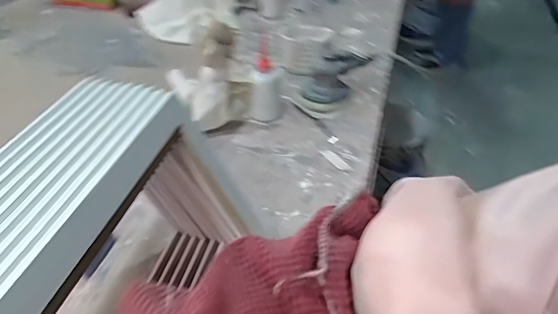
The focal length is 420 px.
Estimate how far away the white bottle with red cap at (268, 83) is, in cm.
80.1
